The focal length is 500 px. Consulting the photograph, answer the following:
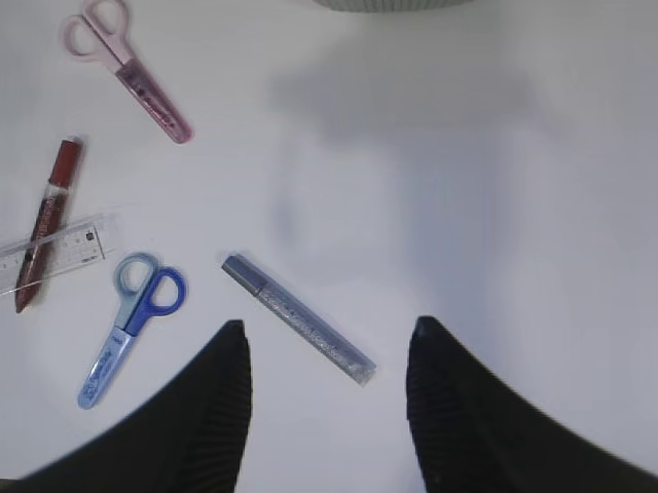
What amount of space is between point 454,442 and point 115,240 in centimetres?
34.1

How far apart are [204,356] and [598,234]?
0.309 metres

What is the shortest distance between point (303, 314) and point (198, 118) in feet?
0.520

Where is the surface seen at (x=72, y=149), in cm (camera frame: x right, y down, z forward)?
(-18.6, -5.6, 36.6)

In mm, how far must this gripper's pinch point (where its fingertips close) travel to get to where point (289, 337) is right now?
248

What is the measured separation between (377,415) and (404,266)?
0.107 metres

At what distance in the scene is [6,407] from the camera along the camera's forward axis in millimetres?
391

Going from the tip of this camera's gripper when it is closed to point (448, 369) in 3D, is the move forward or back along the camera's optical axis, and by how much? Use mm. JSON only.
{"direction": "back", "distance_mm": 29}

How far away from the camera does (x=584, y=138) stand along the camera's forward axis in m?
0.330

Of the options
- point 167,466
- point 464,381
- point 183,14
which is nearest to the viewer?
point 167,466

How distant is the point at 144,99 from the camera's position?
36.2 centimetres

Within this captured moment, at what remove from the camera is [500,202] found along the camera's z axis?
339 millimetres

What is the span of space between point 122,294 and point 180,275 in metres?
0.044

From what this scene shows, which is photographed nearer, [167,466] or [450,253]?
[167,466]

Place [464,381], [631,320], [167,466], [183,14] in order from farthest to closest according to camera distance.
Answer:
[183,14] → [631,320] → [464,381] → [167,466]

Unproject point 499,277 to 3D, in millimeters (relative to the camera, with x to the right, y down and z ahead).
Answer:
(114, 34, 341)

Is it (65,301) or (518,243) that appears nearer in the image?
(518,243)

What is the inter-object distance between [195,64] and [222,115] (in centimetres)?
4.1

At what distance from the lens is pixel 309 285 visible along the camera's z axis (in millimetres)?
358

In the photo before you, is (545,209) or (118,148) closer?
(545,209)

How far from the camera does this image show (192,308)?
369 mm

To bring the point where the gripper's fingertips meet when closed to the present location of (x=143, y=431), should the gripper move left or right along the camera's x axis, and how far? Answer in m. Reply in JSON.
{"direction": "left", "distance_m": 0.026}

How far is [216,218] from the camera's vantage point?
14.32 inches

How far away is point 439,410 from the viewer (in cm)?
9.4

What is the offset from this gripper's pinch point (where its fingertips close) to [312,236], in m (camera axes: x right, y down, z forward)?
(-0.012, -0.019, 0.235)

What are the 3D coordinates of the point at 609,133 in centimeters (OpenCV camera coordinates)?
(17.9, -6.1, 32.8)

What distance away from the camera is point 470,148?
34.0cm
